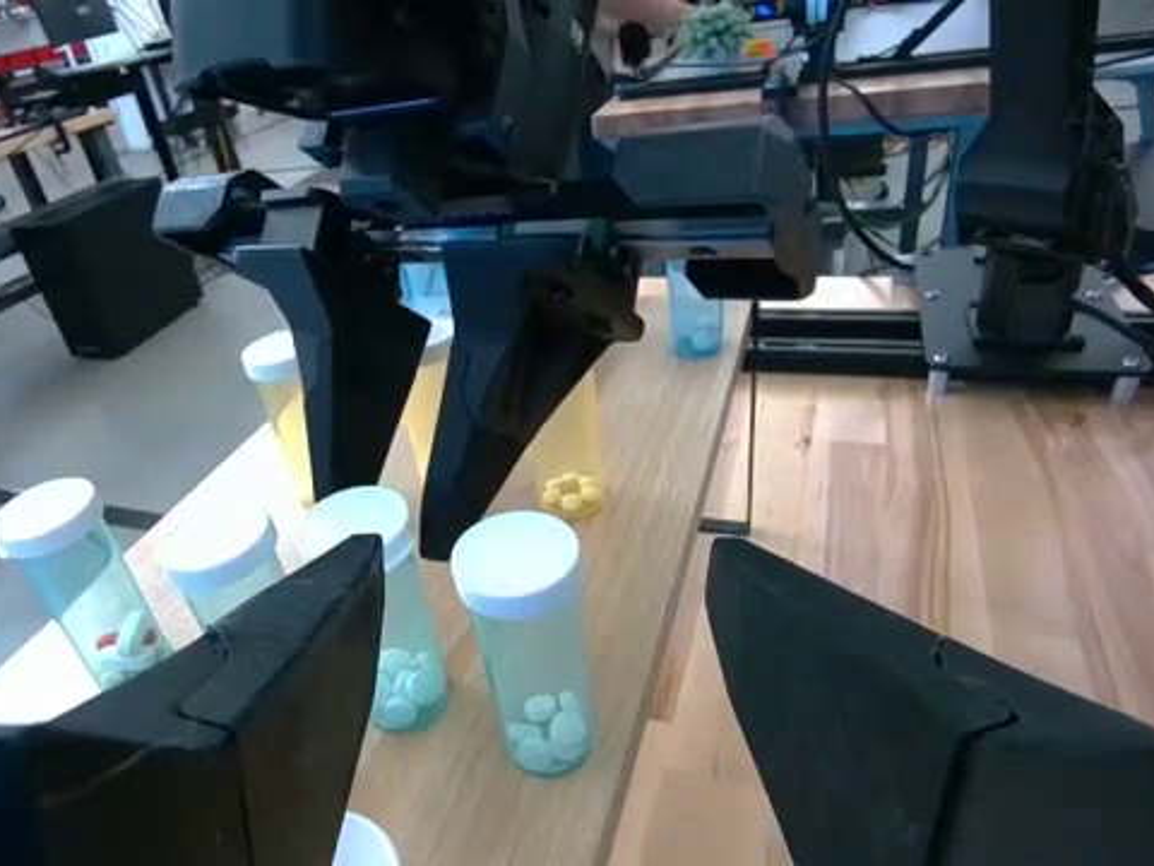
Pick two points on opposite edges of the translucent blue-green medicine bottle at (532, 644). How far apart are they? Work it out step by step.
Real size ≈ 2.2 cm
Endpoints: (480, 649), (583, 640)
Size in the image = √((583 - 480)² + (649 - 640)²) = 103 px
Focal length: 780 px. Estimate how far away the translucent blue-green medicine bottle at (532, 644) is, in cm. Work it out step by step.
Depth = focal length × real size / size in the image = 780 × 2.2 / 103 = 16.7 cm
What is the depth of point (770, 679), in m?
0.088
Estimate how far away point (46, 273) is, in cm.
289.5
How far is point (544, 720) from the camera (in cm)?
17.3
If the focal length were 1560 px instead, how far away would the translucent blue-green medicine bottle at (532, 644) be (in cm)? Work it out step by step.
Depth = focal length × real size / size in the image = 1560 × 2.2 / 103 = 33.3 cm
